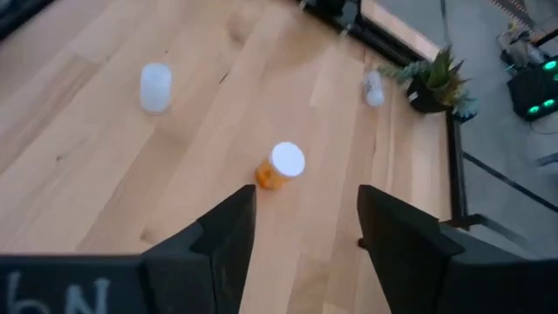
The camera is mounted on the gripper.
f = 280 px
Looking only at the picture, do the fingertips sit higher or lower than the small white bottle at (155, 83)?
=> lower
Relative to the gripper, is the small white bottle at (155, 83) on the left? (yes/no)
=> yes
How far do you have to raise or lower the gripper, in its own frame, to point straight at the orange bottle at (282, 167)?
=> 75 mm down
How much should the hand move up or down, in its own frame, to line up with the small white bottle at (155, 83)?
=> 20 mm up
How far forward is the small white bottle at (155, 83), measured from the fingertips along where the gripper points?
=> roughly 228 mm
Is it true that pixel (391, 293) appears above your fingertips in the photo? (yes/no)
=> no
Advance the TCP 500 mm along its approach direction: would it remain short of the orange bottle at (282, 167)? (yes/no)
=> no
